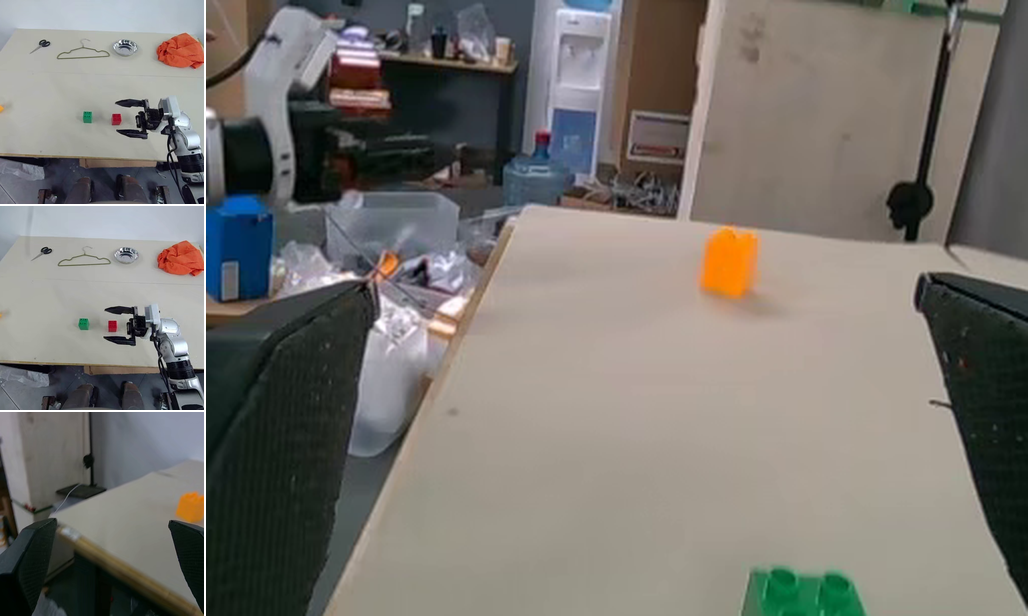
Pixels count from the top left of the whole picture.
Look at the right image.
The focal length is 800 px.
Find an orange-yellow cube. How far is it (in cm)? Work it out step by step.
Position in the image: (730, 258)
Endpoints: (725, 299), (734, 229)
Span in pixels = √((734 − 725)² + (299 − 229)²) = 71 px
True span ≈ 5.1 cm
Depth = focal length × true span ÷ span in pixels = 800 × 5.1 ÷ 71 = 57.5 cm
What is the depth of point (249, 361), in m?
0.072
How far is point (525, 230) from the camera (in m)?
0.658
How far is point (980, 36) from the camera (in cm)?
116.6
